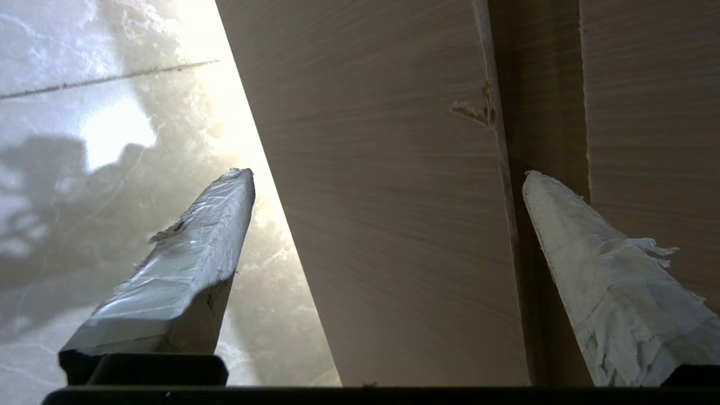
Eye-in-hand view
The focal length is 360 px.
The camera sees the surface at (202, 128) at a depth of 17 inches.
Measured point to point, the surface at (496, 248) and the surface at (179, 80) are 16 inches apart.
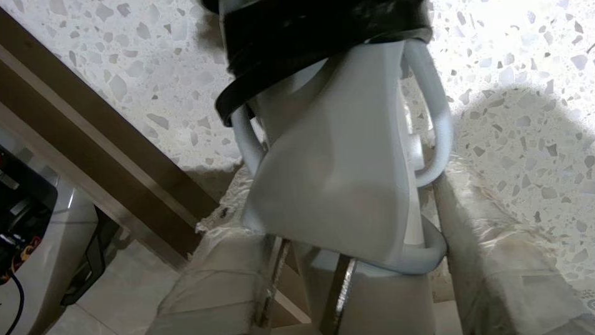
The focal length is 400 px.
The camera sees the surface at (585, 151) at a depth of 5 inches.
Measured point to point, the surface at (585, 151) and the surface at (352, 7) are 4 inches apart.
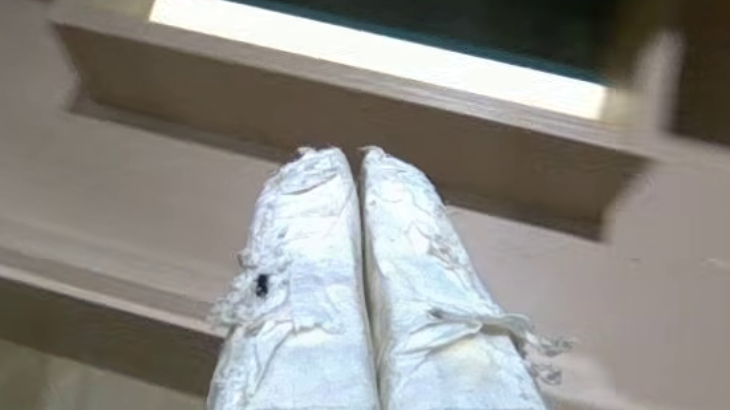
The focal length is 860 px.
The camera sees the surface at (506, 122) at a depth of 21 inches.
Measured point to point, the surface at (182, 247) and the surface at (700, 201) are 15 inches apart.
